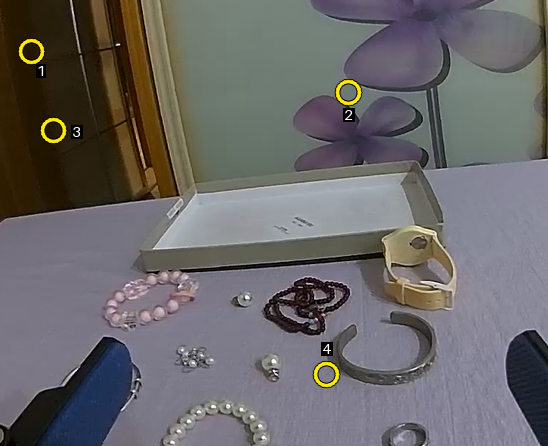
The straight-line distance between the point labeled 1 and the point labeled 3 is 411 millimetres.
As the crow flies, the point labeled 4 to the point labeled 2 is 701 millimetres.
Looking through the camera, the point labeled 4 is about 281 millimetres away.
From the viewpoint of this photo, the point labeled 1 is 1811 millimetres away.
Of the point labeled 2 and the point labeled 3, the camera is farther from the point labeled 3.
